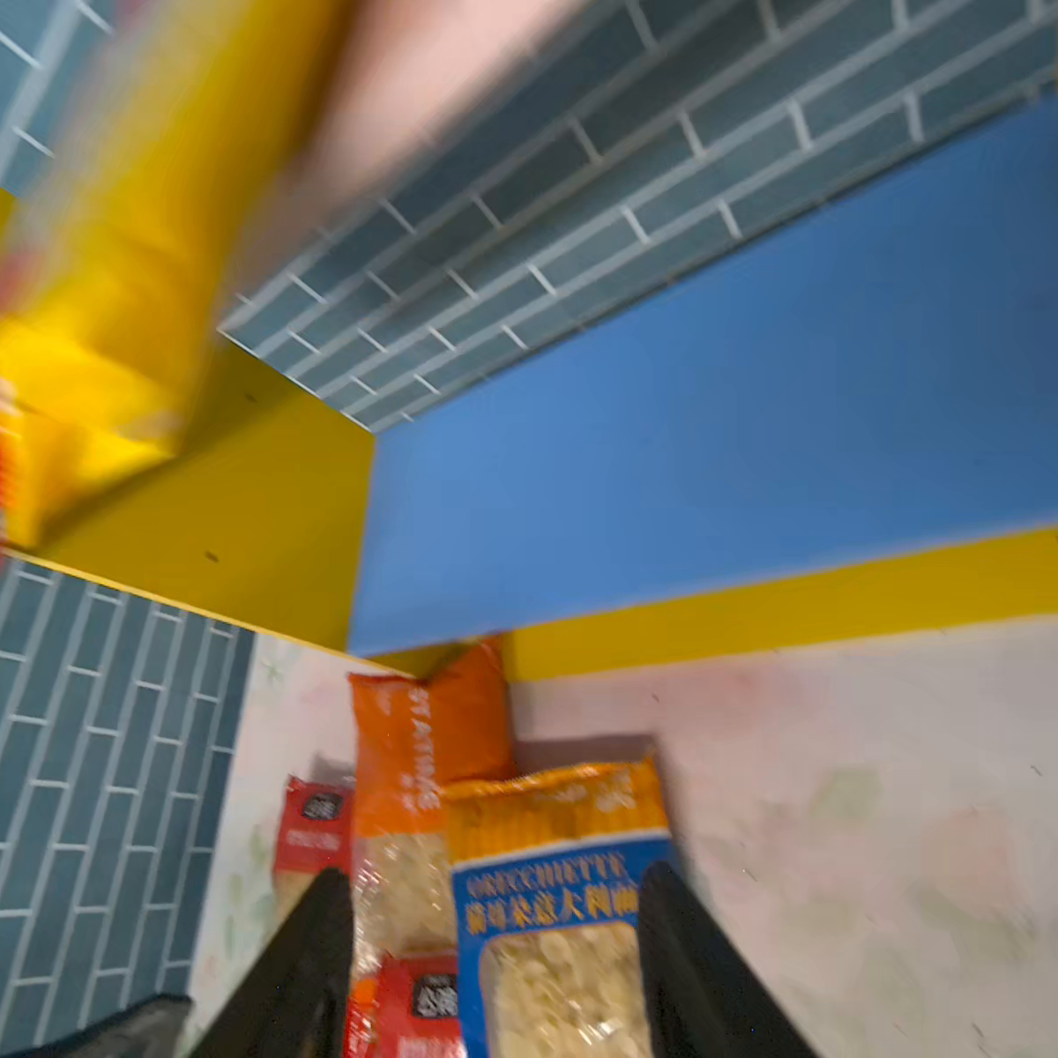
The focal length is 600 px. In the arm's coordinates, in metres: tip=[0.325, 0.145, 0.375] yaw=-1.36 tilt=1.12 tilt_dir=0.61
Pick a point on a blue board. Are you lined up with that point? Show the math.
Blue board: at (913, 380)
Spot straight below the gripper: (880, 903)
Error right in the image: about 0.097 m
Error up in the image: about 0.206 m
Image right, in the arm's axes = (cos(yaw), sin(yaw)) = (cos(-1.36), sin(-1.36)) = (0.209, -0.978)
Image up, in the arm's axes = (-sin(yaw), cos(yaw)) = (0.978, 0.209)
Move = error right * image right + error up * image up = 0.097 * (0.209, -0.978) + 0.206 * (0.978, 0.209) = (0.222, -0.052) m
New position = tip + move = (0.325, 0.145) + (0.222, -0.052) = (0.547, 0.093) m
Distance to move = sqrt(0.222^2 + (-0.052)^2) = 0.228 m
Lined up (within 0.02 m)? 0.228 >= 0.02, so no
